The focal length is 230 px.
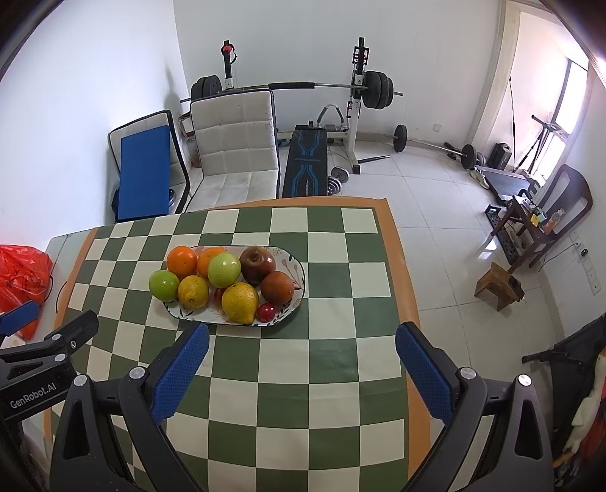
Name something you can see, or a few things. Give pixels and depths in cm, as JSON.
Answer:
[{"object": "green-and-white checked table", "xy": [295, 379], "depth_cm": 34.1}, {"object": "oval patterned plate", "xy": [299, 299], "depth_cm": 39.0}, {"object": "small wooden stool", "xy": [498, 284], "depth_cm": 102.3}]

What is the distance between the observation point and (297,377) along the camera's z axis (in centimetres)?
34.2

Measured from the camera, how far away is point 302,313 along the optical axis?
1.329 ft

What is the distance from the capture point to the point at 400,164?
195.9cm

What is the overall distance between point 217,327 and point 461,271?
1538mm

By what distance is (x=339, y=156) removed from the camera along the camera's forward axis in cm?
200.8

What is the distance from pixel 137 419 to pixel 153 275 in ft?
1.266

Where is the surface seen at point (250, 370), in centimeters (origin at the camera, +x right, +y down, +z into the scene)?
(-8.4, 18.7, 34.8)

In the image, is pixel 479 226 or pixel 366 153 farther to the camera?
pixel 366 153

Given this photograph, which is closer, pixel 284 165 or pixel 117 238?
pixel 117 238

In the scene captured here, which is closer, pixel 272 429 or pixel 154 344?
pixel 272 429

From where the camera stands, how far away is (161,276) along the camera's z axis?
14.29 inches

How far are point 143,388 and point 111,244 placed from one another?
25.70 inches

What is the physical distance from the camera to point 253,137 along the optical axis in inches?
39.23

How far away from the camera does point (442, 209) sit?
1625 millimetres

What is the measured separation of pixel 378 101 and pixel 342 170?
634 mm

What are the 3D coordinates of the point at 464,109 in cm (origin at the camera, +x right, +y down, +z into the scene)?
(180.2, -163.2, 171.2)

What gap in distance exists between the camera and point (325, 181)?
1.536 metres
